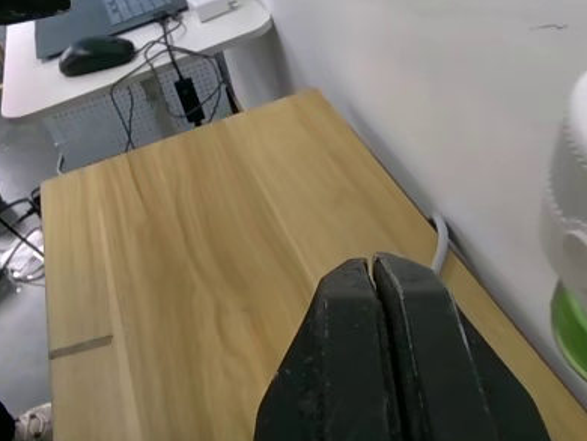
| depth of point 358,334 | 72mm |
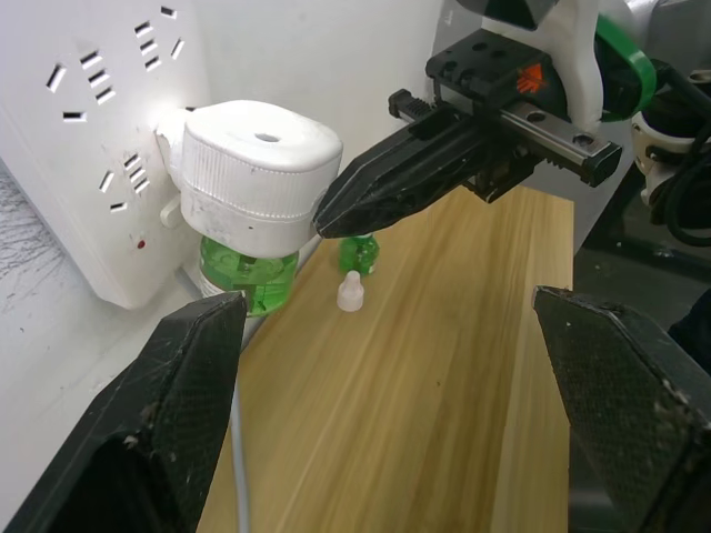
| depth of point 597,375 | 78mm |
